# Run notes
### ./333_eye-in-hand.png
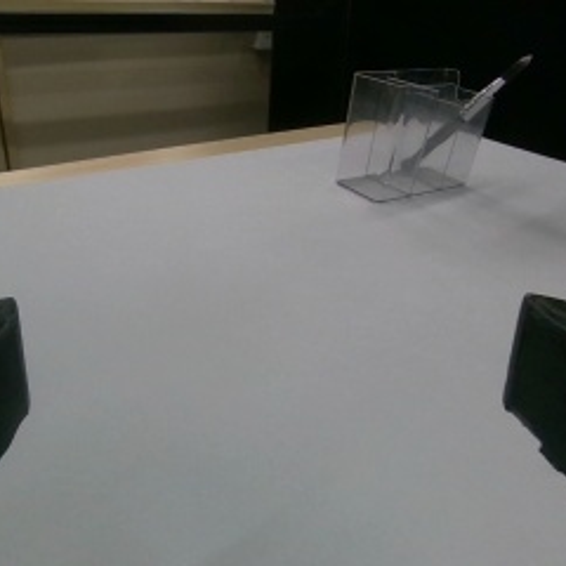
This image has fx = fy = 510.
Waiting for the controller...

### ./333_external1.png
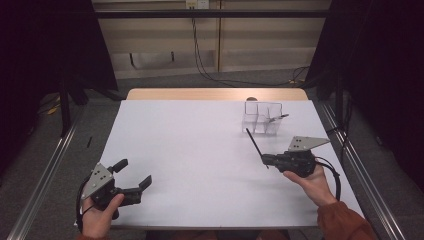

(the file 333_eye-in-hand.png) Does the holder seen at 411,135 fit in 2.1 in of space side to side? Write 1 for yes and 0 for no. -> 0
